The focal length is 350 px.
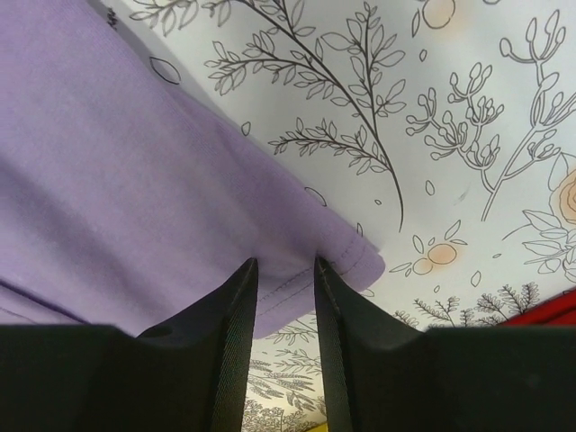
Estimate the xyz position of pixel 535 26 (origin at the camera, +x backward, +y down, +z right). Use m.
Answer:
(-0.100, -0.056, 0.071)

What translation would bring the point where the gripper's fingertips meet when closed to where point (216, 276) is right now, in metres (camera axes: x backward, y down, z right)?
(-0.010, 0.006, -0.031)

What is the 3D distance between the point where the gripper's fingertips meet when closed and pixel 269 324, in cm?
4.6

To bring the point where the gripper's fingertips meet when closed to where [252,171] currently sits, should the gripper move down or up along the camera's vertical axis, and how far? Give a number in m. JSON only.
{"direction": "up", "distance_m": 0.037}

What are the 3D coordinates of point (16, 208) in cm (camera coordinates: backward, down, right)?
(-13.7, -0.5, -10.7)

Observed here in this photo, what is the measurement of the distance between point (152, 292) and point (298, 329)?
0.246 feet

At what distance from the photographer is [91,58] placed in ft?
0.350

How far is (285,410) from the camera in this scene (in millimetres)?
235

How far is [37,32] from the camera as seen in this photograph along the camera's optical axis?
4.04 inches

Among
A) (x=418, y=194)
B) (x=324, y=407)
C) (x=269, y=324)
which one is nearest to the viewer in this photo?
(x=418, y=194)

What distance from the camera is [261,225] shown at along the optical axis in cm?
14.3

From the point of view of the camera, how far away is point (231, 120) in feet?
0.387

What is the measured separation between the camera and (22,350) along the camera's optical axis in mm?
32

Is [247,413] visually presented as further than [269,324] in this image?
Yes

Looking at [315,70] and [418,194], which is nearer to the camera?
[315,70]

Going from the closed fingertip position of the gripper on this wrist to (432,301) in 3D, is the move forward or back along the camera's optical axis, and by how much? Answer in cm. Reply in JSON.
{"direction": "forward", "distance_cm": 2.0}

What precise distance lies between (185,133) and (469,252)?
124 mm

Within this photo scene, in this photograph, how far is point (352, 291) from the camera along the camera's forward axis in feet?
0.344

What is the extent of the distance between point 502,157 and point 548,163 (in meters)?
0.017

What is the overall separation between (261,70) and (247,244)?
0.069m

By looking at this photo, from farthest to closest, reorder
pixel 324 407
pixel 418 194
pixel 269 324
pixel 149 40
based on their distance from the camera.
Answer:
pixel 324 407
pixel 269 324
pixel 418 194
pixel 149 40

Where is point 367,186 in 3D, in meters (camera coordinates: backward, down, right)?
(-0.133, -0.012, 0.030)

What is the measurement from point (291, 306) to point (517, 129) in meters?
0.118

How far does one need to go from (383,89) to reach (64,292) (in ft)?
0.534

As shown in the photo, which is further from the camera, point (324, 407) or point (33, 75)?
point (324, 407)

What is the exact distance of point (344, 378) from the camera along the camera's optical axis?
0.066 meters

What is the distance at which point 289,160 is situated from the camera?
12.7 centimetres
